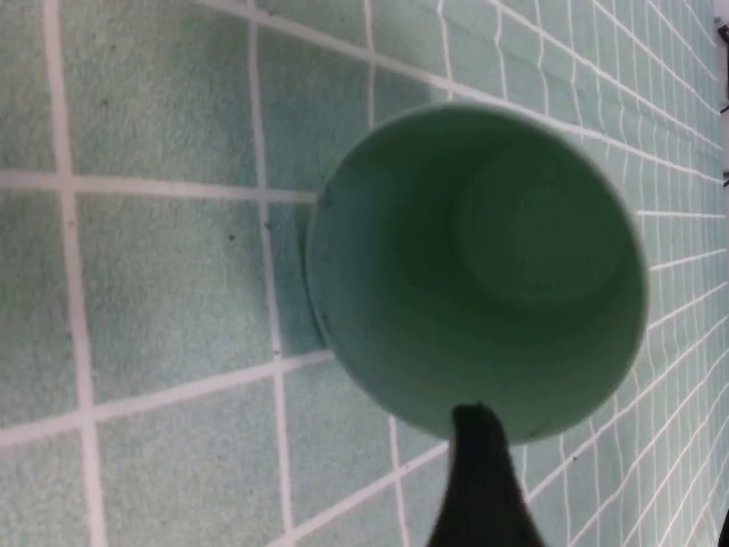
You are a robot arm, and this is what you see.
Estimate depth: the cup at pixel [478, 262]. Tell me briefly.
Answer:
Looks like 22.3 centimeters.
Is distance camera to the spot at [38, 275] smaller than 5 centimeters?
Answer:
No.
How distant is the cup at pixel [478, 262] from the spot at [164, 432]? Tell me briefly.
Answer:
The distance is about 12.4 centimeters.
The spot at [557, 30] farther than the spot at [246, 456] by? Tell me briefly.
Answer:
About 17.8 centimeters further away.
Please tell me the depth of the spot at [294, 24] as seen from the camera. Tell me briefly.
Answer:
Close to 16.8 centimeters.
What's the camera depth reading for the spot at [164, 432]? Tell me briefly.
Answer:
Approximately 13.0 centimeters.
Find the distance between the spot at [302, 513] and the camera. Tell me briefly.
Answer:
Maybe 16.0 centimeters.
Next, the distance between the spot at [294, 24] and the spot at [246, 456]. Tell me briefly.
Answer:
~10.2 centimeters
